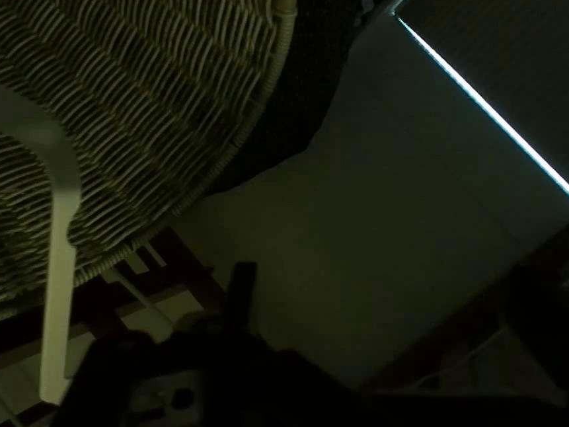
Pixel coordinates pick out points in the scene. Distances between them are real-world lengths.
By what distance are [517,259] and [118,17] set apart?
0.950 metres

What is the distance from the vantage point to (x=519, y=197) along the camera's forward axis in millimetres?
1041

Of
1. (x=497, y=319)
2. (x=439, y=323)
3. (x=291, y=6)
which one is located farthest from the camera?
(x=439, y=323)

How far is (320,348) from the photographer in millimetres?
1187

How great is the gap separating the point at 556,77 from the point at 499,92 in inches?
4.35

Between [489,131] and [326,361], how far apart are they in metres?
0.657

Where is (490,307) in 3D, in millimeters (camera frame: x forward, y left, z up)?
(979, -420, -191)

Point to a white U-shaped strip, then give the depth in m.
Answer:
(56, 249), 0.171 m

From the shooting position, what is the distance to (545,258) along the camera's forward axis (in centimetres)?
98.6

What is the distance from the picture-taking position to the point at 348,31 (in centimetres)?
72.3

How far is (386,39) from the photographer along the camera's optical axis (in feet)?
3.728

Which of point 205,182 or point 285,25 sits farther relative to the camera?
point 205,182

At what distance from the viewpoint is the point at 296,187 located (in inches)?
47.73

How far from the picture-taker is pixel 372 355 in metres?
1.140

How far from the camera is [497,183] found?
1.057 m

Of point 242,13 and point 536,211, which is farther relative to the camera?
point 536,211

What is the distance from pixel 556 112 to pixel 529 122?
0.177 ft

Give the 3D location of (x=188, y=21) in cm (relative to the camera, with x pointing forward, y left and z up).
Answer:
(33.4, 6.6, 13.0)
